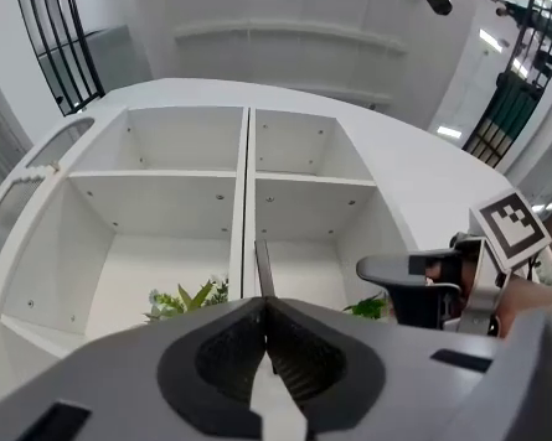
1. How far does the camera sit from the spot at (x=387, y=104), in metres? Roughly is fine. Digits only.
3.89
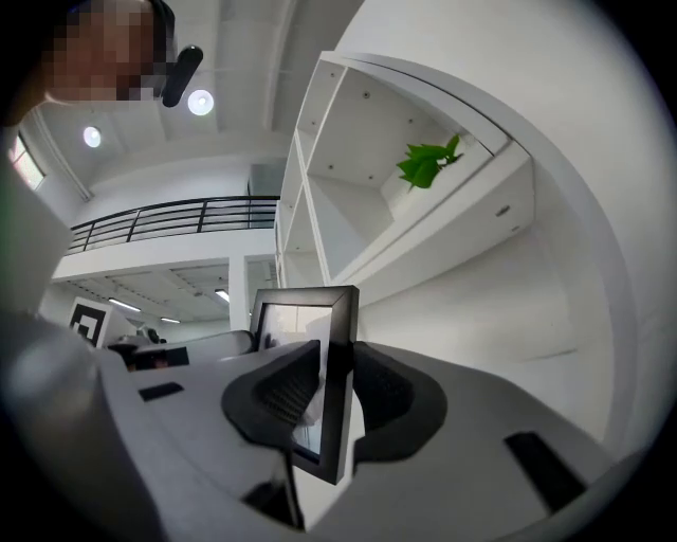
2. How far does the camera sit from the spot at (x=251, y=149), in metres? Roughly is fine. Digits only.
2.80
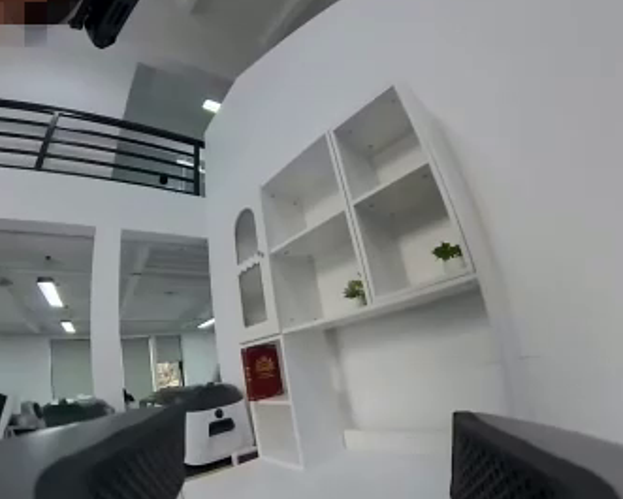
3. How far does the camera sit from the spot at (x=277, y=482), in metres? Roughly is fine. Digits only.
0.75
